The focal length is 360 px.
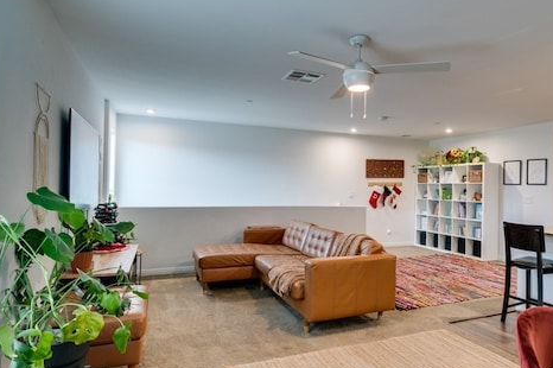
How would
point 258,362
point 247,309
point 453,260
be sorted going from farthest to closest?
point 453,260
point 247,309
point 258,362

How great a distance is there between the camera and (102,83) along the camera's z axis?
459cm

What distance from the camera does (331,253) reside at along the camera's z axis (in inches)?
154

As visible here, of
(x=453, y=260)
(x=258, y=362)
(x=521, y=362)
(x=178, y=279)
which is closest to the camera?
(x=521, y=362)

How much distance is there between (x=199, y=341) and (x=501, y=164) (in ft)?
20.5

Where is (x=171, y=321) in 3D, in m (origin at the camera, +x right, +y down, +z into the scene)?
(-1.01, 1.35, 3.60)

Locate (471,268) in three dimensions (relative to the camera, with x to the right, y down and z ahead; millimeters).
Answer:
(3265, 1416, 5652)

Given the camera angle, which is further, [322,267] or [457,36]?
[322,267]

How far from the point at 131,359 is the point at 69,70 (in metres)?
2.49

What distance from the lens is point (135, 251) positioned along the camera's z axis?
3.88 m

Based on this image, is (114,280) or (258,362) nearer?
(258,362)

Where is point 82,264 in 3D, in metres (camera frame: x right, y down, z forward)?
(-1.51, 0.64, 2.97)

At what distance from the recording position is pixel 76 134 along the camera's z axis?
320 cm

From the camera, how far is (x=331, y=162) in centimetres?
768

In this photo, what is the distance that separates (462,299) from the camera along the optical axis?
161 inches

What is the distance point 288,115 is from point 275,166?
59.6 inches

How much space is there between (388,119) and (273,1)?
13.5 ft

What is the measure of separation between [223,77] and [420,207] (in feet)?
19.5

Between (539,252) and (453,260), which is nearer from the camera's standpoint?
(539,252)

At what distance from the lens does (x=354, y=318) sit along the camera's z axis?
358 centimetres

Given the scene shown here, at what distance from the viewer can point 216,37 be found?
9.88ft

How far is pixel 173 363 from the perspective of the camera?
2733 millimetres

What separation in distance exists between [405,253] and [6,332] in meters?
6.87
